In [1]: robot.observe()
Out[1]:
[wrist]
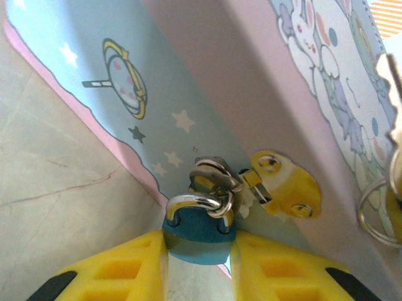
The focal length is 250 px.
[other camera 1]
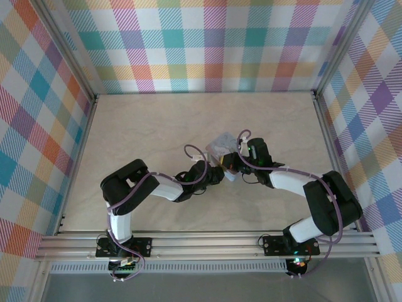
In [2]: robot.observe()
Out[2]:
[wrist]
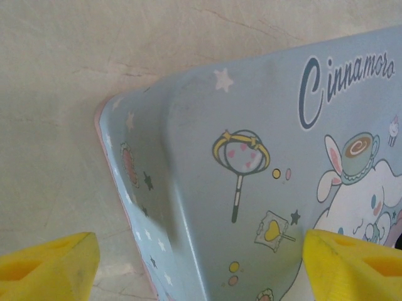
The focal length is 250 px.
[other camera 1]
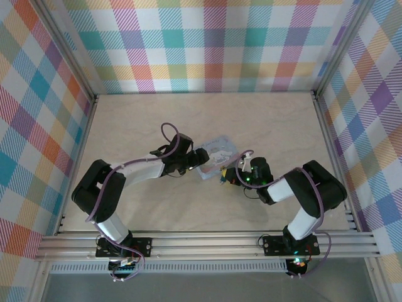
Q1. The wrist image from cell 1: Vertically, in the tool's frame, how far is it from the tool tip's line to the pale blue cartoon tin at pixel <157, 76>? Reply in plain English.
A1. 0.06 metres up.

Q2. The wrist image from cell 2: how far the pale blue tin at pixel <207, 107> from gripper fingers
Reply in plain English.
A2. I'd put it at 0.06 metres.

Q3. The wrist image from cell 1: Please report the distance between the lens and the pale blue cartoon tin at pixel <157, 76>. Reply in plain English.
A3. The depth is 0.06 metres.

